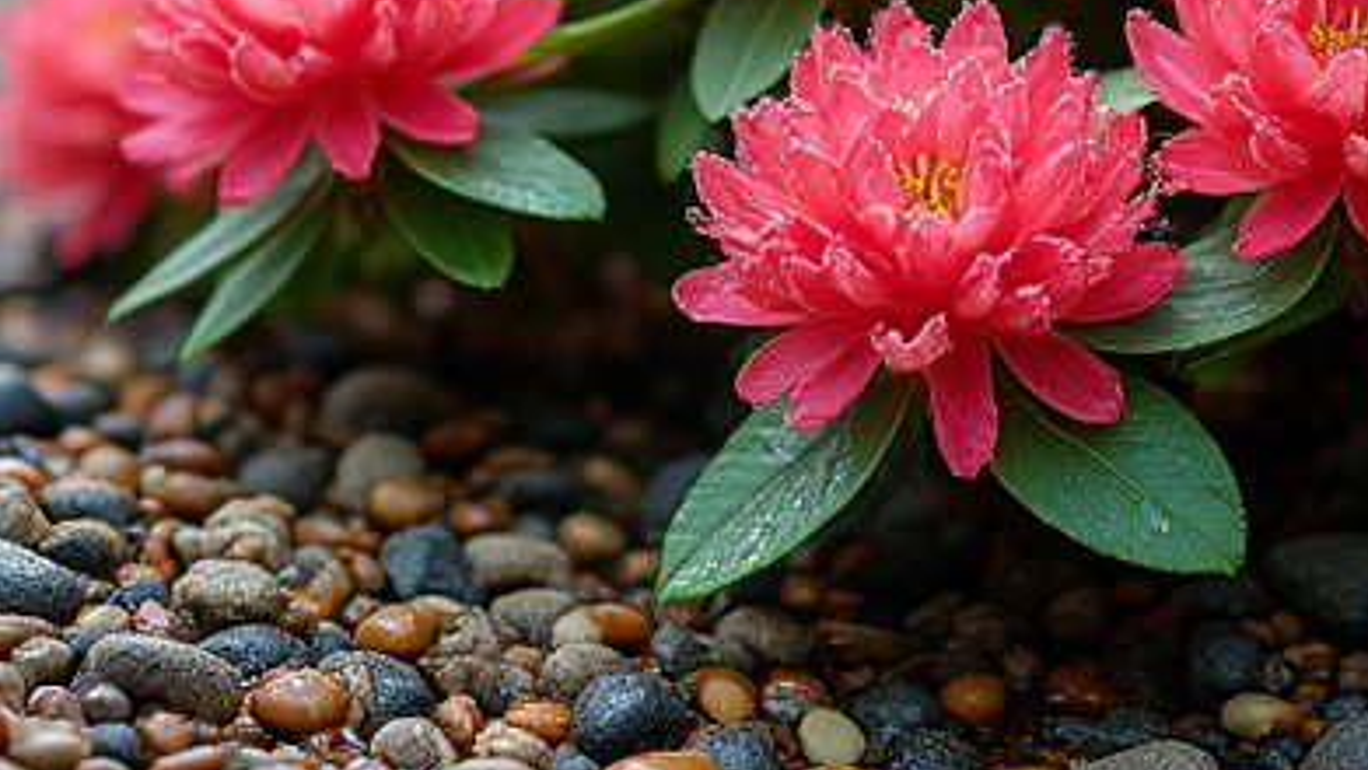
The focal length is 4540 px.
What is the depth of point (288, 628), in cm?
71.6
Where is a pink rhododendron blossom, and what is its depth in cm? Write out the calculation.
Pixel: (932, 225)
Edges: (694, 218), (1177, 253)
Apparent size = √((1177 − 694)² + (253 − 218)²) = 484 px
True size ≈ 7.0 cm
Depth = focal length × true size / apparent size = 4540 × 7.0 / 484 = 65.7 cm
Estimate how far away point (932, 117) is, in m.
0.657
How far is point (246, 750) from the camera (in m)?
0.673
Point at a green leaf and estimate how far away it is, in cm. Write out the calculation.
Pixel: (774, 491)
Edges: (656, 586), (911, 386)
Apparent size = √((911 − 656)² + (586 − 386)²) = 324 px
True size ≈ 4.8 cm
Depth = focal length × true size / apparent size = 4540 × 4.8 / 324 = 67.3 cm
